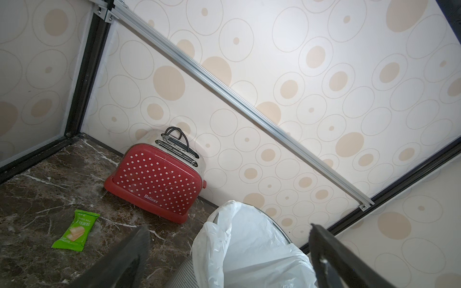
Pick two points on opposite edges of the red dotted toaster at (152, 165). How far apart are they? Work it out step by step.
Real span ≈ 24.1 cm
Edges: (127, 150), (199, 192)
Span in the image = √((199 - 127)² + (192 - 150)²) = 83 px
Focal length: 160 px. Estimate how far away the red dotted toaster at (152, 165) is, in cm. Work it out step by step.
Distance from the camera = focal length · real span / span in the image = 160 · 24.1 / 83 = 46.5 cm
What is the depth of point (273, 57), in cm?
50.5
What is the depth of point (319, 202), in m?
0.773
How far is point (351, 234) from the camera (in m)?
0.769
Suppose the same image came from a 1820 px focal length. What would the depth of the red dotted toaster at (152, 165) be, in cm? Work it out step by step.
Distance from the camera = focal length · real span / span in the image = 1820 · 24.1 / 83 = 528.5 cm
